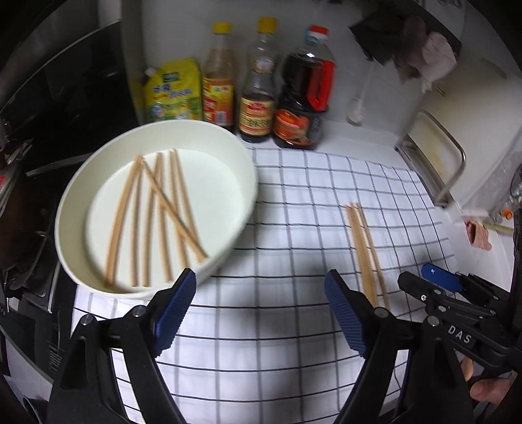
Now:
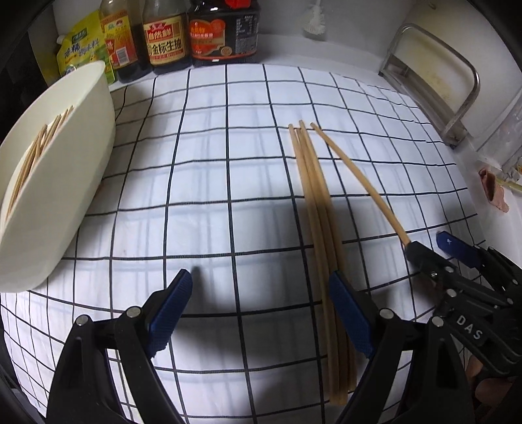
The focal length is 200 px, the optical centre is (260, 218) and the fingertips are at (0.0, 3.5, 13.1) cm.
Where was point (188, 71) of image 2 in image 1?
[278, 151]
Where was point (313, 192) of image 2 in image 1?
[360, 247]
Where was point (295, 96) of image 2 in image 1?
[347, 183]
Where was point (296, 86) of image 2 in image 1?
[347, 175]
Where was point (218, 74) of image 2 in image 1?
[300, 159]
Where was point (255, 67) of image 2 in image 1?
[322, 156]
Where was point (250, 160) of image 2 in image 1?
[330, 227]
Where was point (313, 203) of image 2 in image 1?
[359, 252]
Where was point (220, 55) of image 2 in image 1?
[298, 141]
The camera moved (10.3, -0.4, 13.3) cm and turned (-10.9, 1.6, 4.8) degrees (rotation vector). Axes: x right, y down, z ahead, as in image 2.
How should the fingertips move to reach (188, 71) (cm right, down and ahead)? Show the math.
Same point in image 1: (278, 151)
Lens distortion: too large to triangulate
Depth ~ 18.9 cm
Right of the camera ~ -9.0 cm
Down from the camera ~ -18.5 cm
From the fingertips = (right, down, depth) - fingertips = (-9.0, -18.5, 18.9) - (0.0, 3.5, 13.1) = (-9.0, -22.0, 5.8) cm
Is that point where the fingertips would close? no
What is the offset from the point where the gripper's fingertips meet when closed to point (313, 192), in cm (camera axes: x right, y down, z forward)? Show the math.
Same point in image 1: (360, 247)
Lens distortion: too large to triangulate
Depth ~ 15.0 cm
Right of the camera = (x - centre x) * depth / focal length = (313 - 260) * 15.0 / 200 = 4.0 cm
Down from the camera = (y - centre y) * depth / focal length = (192 - 218) * 15.0 / 200 = -1.9 cm
From the fingertips = (right, down, depth) - fingertips = (4.0, -1.9, 15.0) - (0.0, 3.5, 13.1) = (4.0, -5.4, 1.9) cm
Is that point where the fingertips would close? no
